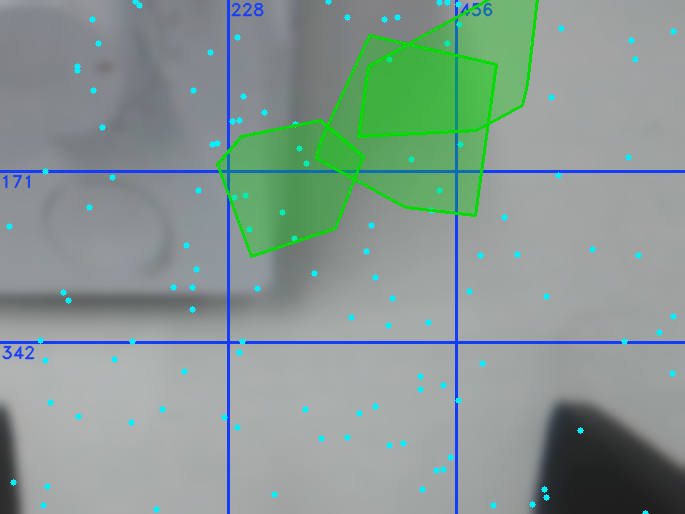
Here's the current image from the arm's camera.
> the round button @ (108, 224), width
~35 millimetres
